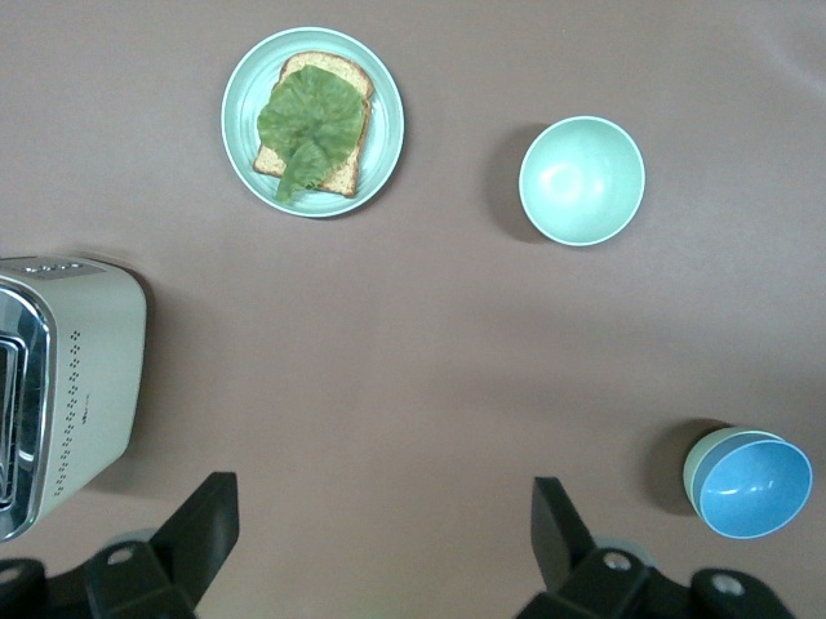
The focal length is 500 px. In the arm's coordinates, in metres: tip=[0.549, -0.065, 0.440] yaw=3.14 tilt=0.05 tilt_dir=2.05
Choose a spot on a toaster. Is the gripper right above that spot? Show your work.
Toaster: at (72, 312)
Going straight down, the gripper lands at: (400, 319)
Gap right in the image ≈ -0.299 m
Gap up in the image ≈ 0.033 m
Image right, in the arm's axes = (cos(yaw), sin(yaw)) = (cos(3.14), sin(3.14)) = (-1.000, 0.002)
Image up, in the arm's axes = (-sin(yaw), cos(yaw)) = (-0.002, -1.000)
Move = gap right × image right + gap up × image up = -0.299 × (-1.000, 0.002) + 0.033 × (-0.002, -1.000) = (0.299, -0.034) m
New position = tip + move = (0.549, -0.065) + (0.299, -0.034) = (0.848, -0.099) m
Distance to move = √(0.299² + (-0.034)²) = 0.301 m
Lined up (within 0.02 m)? 0.301 ≥ 0.02, so no
